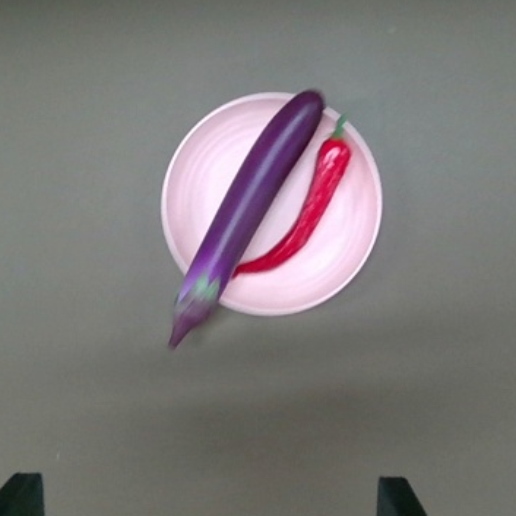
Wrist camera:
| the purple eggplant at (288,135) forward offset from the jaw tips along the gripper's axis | 0.33 meters |
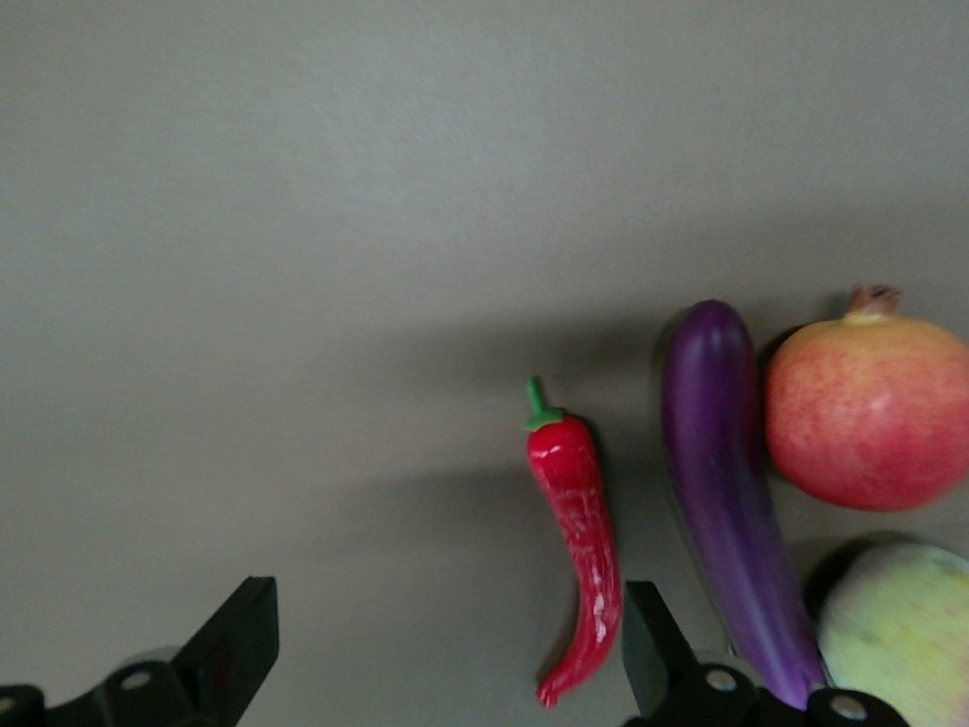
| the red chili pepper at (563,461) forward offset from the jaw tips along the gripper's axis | 0.09 meters |
